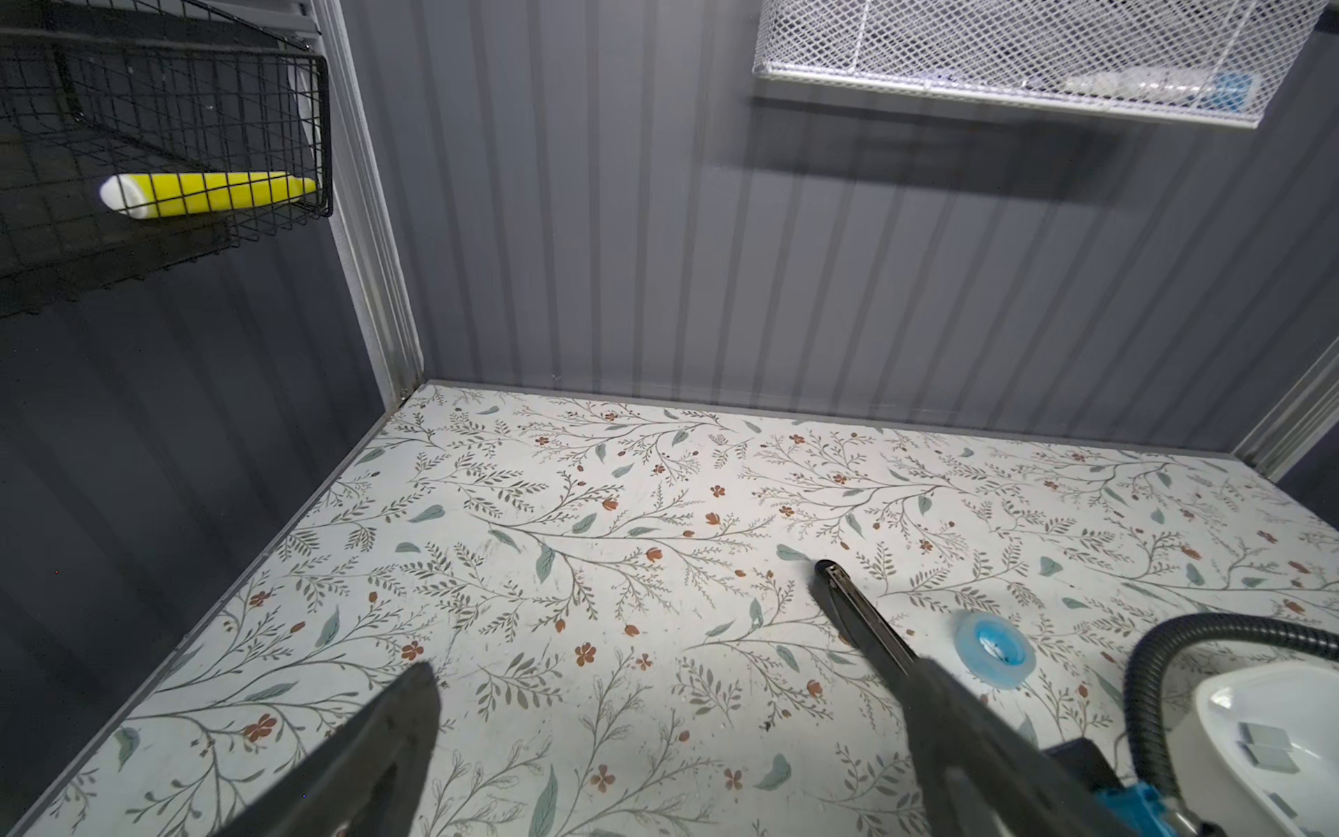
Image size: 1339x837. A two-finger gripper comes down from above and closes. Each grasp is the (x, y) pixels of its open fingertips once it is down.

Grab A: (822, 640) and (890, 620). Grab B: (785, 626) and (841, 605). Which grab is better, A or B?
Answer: A

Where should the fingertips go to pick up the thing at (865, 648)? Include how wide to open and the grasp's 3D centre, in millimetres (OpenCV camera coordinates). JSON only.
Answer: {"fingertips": [[819, 639], [883, 609]], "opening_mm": 69, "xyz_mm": [150, 159, 389]}

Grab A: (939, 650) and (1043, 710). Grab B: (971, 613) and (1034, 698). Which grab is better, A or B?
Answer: B

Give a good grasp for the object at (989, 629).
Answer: [[946, 617], [1038, 693]]

